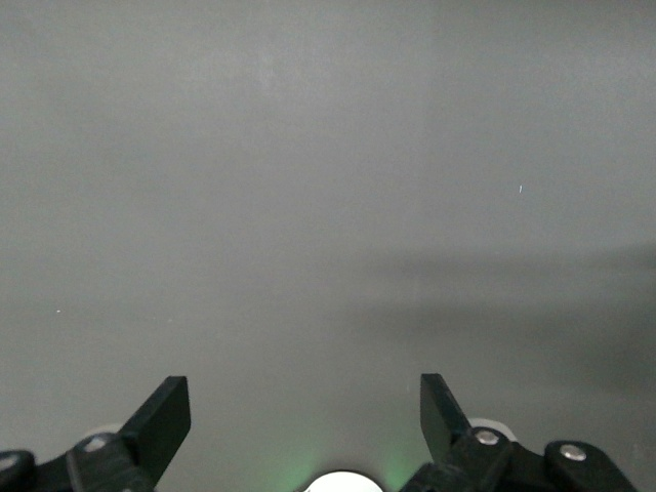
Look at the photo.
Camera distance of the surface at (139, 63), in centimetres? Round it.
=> 53
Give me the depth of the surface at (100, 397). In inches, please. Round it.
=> 26
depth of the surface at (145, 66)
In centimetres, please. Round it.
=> 53
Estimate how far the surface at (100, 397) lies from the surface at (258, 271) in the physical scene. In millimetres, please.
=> 362
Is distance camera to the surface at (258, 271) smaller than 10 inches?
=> no
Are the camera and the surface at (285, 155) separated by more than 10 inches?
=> yes
